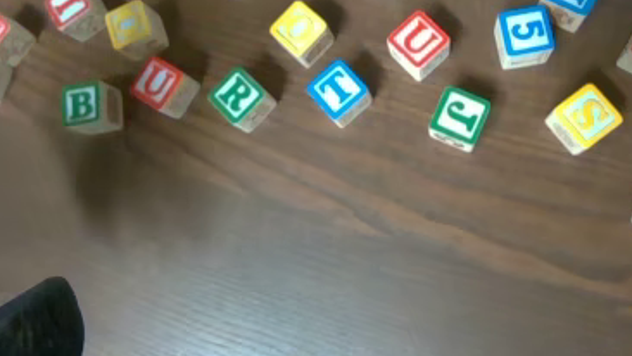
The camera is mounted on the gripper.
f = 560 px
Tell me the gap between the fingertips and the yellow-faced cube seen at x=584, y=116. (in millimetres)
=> ~279mm.
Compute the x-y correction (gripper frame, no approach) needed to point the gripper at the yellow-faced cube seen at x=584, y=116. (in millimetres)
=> 140mm to the right and 75mm down.
